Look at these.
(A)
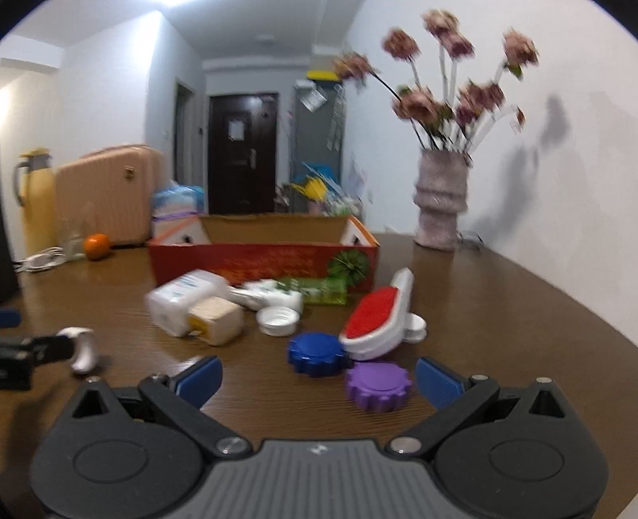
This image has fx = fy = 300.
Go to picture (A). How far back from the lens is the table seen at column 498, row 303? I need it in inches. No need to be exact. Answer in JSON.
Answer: {"result_in": 16}
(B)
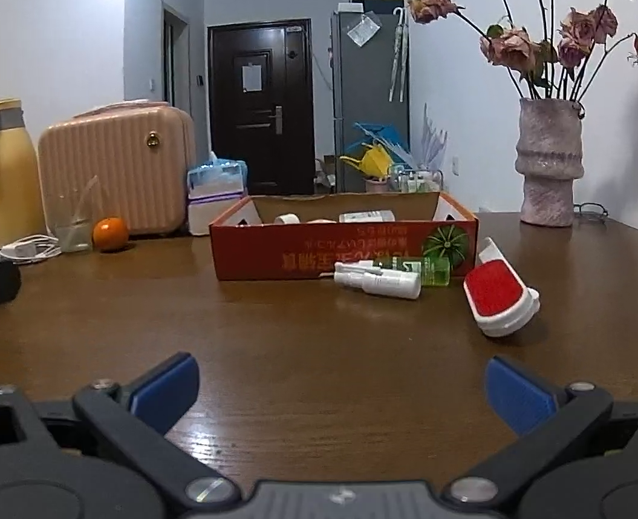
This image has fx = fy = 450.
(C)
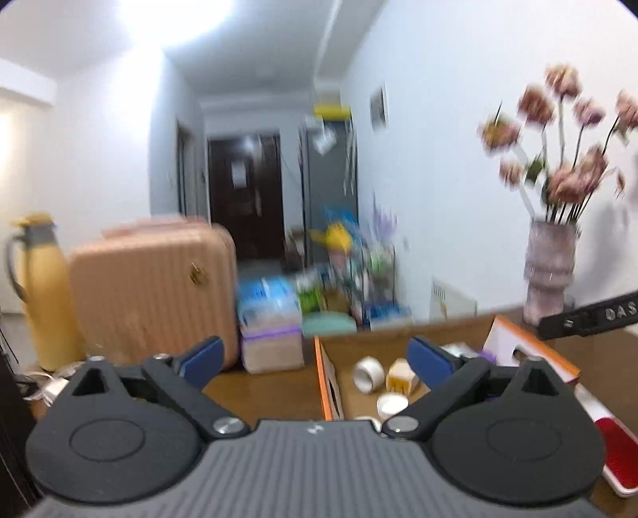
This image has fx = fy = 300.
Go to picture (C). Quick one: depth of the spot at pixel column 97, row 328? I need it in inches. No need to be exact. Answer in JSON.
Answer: {"result_in": 15}
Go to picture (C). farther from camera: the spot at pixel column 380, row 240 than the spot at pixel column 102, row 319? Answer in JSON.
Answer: {"result": true}
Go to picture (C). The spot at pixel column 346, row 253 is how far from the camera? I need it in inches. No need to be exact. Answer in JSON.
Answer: {"result_in": 100}
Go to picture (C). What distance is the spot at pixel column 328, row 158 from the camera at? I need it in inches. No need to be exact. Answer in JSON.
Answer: {"result_in": 114}
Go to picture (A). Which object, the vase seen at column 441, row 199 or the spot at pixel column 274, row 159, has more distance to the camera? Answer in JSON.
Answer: {"result": "spot at pixel column 274, row 159"}
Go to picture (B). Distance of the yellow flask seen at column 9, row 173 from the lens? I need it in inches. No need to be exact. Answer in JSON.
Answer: {"result_in": 30}
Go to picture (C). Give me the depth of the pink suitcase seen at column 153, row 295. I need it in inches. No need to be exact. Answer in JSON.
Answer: {"result_in": 16}
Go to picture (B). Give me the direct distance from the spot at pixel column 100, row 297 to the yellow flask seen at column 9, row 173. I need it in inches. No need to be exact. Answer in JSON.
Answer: {"result_in": 19}
